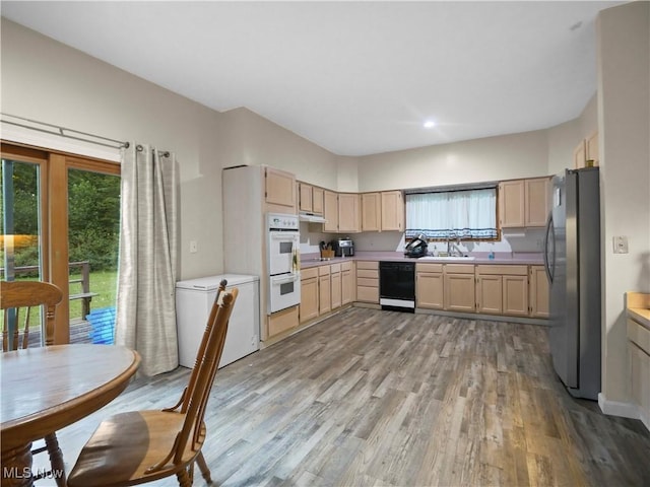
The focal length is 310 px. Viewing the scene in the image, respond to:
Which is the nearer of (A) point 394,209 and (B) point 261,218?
(B) point 261,218

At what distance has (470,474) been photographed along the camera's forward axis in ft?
5.16

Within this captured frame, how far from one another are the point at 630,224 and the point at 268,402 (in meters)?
2.79

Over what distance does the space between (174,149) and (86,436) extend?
2.49m

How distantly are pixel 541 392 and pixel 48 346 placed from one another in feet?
10.4

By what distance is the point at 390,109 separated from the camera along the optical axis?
370 cm

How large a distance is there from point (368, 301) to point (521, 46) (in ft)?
12.9

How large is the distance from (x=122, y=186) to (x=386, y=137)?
140 inches

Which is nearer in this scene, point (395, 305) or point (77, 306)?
point (77, 306)

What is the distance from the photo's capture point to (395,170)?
5504mm

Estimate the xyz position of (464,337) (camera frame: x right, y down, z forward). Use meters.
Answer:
(1.70, 1.14, 3.77)

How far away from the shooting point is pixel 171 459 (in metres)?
1.06

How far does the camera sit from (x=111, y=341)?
2.80 m

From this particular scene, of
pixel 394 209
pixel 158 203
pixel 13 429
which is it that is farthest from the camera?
pixel 394 209

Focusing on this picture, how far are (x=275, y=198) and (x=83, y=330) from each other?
2.20 m

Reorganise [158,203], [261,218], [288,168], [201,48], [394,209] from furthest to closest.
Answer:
[394,209]
[288,168]
[261,218]
[158,203]
[201,48]

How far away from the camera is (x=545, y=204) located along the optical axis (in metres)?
4.41

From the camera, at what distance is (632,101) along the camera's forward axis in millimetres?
2047

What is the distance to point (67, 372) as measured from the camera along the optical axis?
3.59ft

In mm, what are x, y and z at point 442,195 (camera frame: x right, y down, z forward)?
(2038, -838, 5383)

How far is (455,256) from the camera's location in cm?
520

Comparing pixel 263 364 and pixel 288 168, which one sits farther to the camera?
pixel 288 168

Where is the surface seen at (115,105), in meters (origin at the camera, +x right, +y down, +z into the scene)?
(-1.82, -1.20, 2.69)
